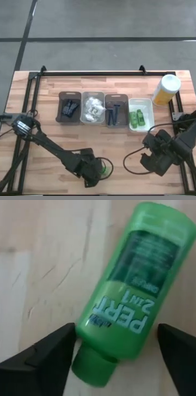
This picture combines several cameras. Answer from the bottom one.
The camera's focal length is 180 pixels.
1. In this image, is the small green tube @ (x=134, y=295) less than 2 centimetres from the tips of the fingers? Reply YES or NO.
NO
